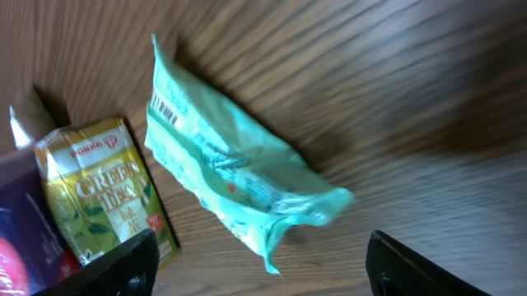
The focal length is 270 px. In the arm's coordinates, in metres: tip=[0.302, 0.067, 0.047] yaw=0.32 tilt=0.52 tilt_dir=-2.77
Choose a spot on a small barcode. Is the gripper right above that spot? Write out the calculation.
Small barcode: pixel (158, 104)
Going straight down, the gripper lands at: (289, 207)
Error right in the picture ≈ -0.080 m
Error up in the picture ≈ 0.031 m
Picture right, in the arm's axes = (cos(yaw), sin(yaw)) = (cos(0.32), sin(0.32)) = (0.949, 0.315)
Picture up, in the arm's axes = (-sin(yaw), cos(yaw)) = (-0.315, 0.949)
Move = error right × picture right + error up × picture up = -0.080 × (0.949, 0.315) + 0.031 × (-0.315, 0.949) = (-0.086, 0.004) m
Goal = tip + move = (0.302, 0.067) + (-0.086, 0.004) = (0.216, 0.071) m
Length of the move = √((-0.086)² + 0.004²) = 0.086 m
Lined up (within 0.02 m)? 0.086 ≥ 0.02, so no
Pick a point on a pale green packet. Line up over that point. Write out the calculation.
Pale green packet: pixel (249, 178)
Going straight down, the gripper lands at: (289, 207)
Error right in the picture ≈ -0.020 m
Error up in the picture ≈ 0.007 m
Picture right, in the arm's axes = (cos(yaw), sin(yaw)) = (cos(0.32), sin(0.32)) = (0.949, 0.315)
Picture up, in the arm's axes = (-sin(yaw), cos(yaw)) = (-0.315, 0.949)
Move = error right × picture right + error up × picture up = -0.020 × (0.949, 0.315) + 0.007 × (-0.315, 0.949) = (-0.021, 0.000) m
Goal = tip + move = (0.302, 0.067) + (-0.021, 0.000) = (0.281, 0.067) m
Length of the move = √((-0.021)² + 0.000²) = 0.021 m
Already lined up (within 0.02 m)? 0.021 ≥ 0.02, so no
